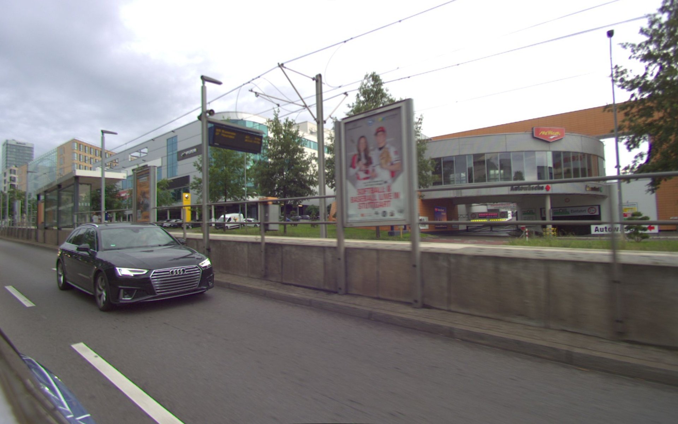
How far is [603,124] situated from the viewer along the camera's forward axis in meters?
49.4

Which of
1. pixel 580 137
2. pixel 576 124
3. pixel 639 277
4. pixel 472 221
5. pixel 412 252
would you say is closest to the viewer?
pixel 639 277

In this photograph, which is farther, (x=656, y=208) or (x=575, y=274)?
(x=656, y=208)

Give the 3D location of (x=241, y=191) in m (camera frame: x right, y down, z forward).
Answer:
(-12.27, -2.47, 46.53)

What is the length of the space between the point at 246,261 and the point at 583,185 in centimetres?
4572

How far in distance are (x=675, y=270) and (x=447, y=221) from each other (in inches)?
91.6

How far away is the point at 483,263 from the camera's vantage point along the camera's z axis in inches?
182

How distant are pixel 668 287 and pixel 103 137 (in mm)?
17796

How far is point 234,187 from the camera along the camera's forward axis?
46.8 meters

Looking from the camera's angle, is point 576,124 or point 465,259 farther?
point 576,124

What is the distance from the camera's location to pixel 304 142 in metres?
38.1

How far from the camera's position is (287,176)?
36.2m

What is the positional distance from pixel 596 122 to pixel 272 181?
46312 millimetres

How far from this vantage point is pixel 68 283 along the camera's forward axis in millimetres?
8377

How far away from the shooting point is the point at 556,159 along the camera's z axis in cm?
4689

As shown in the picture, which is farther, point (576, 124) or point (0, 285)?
point (576, 124)

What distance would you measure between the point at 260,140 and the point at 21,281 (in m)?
7.14

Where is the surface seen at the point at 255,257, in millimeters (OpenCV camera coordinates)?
(-1739, 1006, 7839)

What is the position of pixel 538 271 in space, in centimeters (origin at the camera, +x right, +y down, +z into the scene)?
(242, 70, 417)

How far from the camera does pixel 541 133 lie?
39795 millimetres

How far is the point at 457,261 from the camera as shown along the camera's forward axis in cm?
484

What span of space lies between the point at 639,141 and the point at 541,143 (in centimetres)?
1952

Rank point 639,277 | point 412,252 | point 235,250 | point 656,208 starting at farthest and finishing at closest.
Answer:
point 656,208 > point 235,250 > point 412,252 > point 639,277
